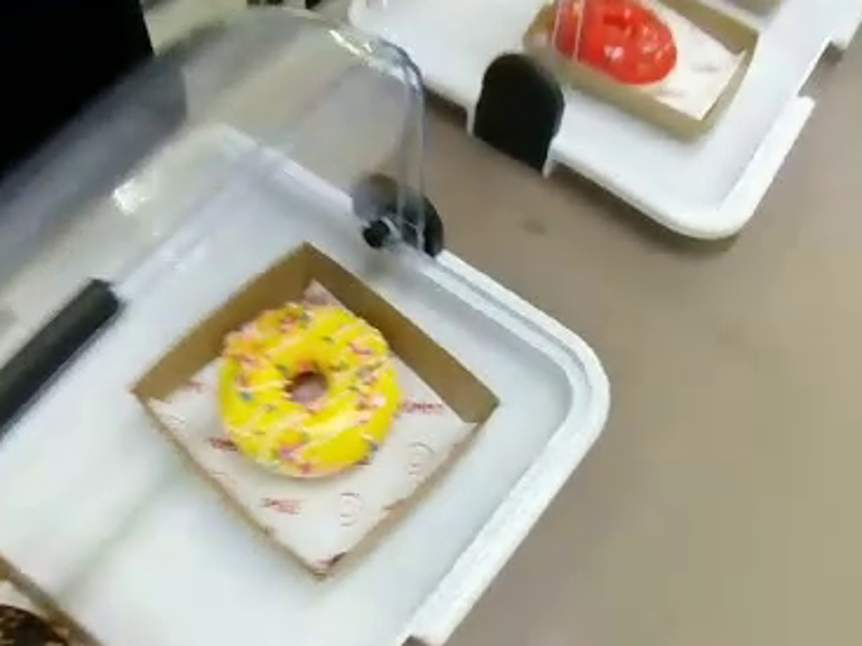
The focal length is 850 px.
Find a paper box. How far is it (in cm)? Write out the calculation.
Location: (332, 517)
Opposite edges: (220, 308), (414, 502)
Apparent size = √((414 − 220)² + (502 − 308)²) = 274 px
True size ≈ 14.4 cm
Depth = focal length × true size / apparent size = 850 × 14.4 / 274 = 44.7 cm
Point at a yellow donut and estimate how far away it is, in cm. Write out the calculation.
Location: (301, 440)
Opposite edges: (219, 391), (398, 391)
Apparent size = 398 − 219 = 179 px
True size ≈ 8.9 cm
Depth = focal length × true size / apparent size = 850 × 8.9 / 179 = 42.3 cm
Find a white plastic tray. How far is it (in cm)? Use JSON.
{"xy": [703, 186], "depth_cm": 49.8}
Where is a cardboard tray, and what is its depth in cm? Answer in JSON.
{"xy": [719, 24], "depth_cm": 54.3}
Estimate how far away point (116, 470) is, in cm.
43.8
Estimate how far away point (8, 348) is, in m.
0.257
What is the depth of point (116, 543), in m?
0.423
